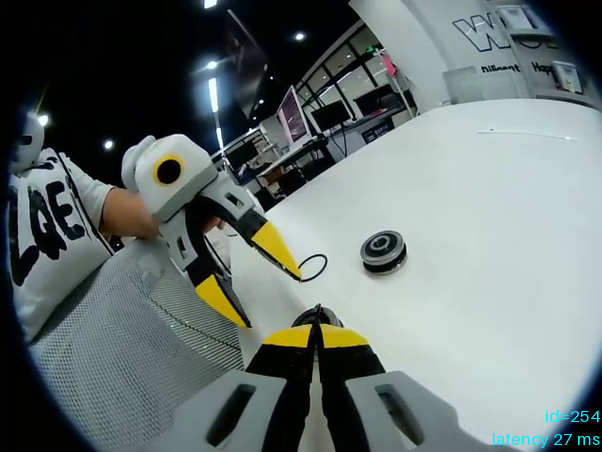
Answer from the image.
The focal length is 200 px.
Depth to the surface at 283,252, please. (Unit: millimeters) 144 mm
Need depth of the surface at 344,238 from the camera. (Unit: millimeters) 249 mm
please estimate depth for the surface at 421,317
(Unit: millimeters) 111 mm
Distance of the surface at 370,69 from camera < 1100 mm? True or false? false
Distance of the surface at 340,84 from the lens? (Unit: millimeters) 3260 mm
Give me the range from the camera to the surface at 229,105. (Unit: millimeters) 3235 mm
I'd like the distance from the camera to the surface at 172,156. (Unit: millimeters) 128 mm
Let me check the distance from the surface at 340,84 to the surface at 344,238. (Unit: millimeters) 4319 mm
